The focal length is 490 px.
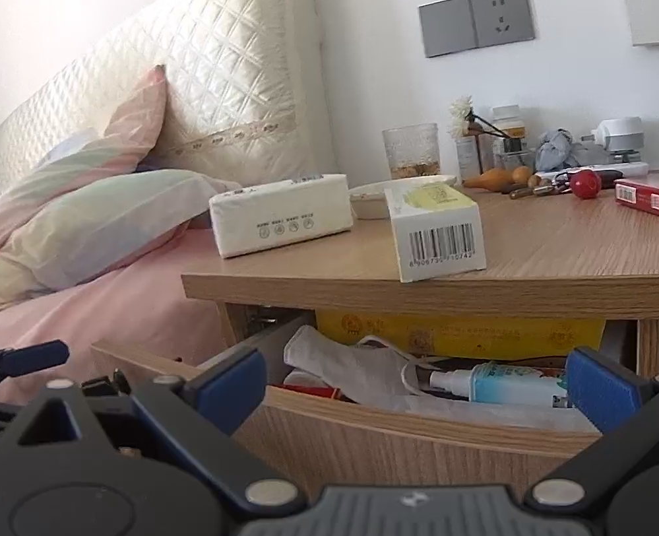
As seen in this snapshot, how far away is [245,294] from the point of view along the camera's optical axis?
1.276 feet

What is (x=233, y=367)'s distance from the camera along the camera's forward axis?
0.117 m

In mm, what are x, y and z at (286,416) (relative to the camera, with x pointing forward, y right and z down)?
(223, -22, 69)

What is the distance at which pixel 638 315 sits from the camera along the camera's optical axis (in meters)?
0.216

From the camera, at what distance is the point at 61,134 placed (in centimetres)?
115.3

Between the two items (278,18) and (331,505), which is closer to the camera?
(331,505)

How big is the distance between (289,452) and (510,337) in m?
0.228

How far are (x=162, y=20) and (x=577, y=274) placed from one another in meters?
0.908

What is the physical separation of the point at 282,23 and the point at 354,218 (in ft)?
1.293

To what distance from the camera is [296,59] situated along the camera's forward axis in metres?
0.728

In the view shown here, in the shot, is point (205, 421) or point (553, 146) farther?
point (553, 146)

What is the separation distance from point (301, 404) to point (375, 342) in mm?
226

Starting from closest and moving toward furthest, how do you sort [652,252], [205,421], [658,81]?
[205,421]
[652,252]
[658,81]

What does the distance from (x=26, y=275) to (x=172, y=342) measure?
0.213 meters

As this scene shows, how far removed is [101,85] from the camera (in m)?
1.008

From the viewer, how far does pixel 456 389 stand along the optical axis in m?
0.377

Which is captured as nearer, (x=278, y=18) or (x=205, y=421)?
(x=205, y=421)

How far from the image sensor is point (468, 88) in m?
0.669

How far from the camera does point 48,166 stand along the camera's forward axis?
66.7cm

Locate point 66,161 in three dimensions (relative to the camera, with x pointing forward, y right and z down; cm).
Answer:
(69.2, -42.7, -15.8)

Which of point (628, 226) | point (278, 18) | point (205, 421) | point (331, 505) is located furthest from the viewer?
point (278, 18)

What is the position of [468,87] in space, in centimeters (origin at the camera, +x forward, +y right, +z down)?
(66.9, 19.9, -26.7)
